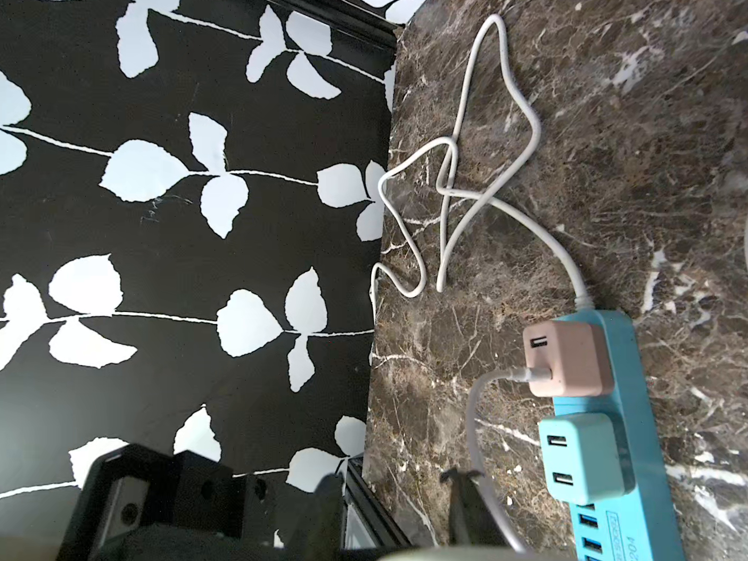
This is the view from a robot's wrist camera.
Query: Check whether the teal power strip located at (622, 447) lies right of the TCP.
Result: yes
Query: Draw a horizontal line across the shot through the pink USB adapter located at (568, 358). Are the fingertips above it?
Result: No.
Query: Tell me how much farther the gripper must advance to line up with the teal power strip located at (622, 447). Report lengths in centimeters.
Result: 8.5 cm from the fingertips.
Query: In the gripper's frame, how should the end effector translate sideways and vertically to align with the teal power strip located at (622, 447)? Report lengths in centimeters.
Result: To center the teal power strip located at (622, 447) on the tool axis, the gripper moves 13.3 cm to the right and 8.8 cm down.
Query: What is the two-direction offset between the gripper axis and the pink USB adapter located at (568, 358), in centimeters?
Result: It's 9.8 cm to the right and 4.1 cm down in the gripper's frame.
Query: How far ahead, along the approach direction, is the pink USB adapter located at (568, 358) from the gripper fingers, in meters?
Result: It's 0.101 m.
